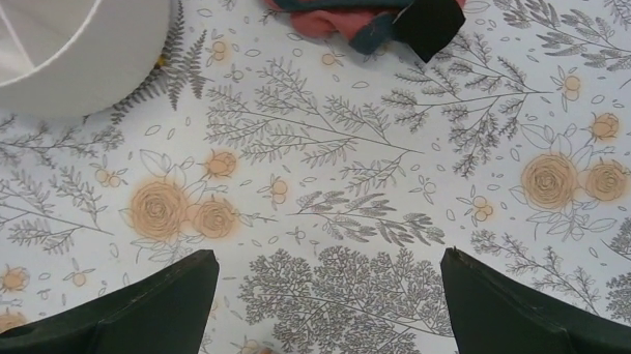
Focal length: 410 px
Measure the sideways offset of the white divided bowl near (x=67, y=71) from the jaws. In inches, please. 5.3 to the left
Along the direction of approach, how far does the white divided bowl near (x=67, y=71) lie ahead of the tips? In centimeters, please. 10.2
